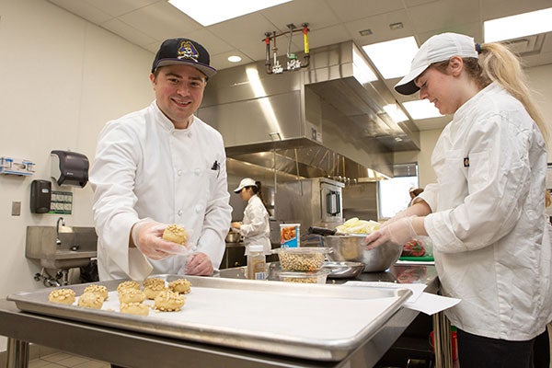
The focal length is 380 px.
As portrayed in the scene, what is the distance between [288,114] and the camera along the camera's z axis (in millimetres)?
4516

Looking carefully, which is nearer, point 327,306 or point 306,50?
point 327,306

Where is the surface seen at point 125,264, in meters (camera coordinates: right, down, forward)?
(-0.45, 0.24, 1.13)

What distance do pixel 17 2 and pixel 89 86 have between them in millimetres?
891

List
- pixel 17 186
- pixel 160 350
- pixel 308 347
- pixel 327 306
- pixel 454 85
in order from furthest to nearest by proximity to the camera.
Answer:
pixel 17 186 > pixel 454 85 > pixel 327 306 > pixel 160 350 > pixel 308 347

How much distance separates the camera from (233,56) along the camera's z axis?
4.71m

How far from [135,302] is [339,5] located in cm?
356

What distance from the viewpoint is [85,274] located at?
11.7 feet

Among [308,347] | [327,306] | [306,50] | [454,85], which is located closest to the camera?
[308,347]

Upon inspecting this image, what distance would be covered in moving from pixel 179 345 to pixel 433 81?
1231 mm

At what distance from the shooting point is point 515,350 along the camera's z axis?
1.08 m

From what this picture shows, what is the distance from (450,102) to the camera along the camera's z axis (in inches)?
52.7

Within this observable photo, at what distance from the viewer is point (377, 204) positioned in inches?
329

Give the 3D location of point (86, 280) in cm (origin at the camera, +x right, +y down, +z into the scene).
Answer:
(-180, 91, 358)

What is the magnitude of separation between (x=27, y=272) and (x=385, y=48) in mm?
4375

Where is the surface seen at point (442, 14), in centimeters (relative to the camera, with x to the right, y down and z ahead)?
(169, -172, 381)

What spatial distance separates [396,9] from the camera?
12.2 ft

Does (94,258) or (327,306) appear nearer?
(327,306)

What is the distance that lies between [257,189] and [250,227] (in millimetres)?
644

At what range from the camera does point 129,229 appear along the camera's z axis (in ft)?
3.55

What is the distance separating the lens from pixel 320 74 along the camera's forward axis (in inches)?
173

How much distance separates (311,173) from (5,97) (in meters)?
4.10

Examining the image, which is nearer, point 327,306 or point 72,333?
point 72,333
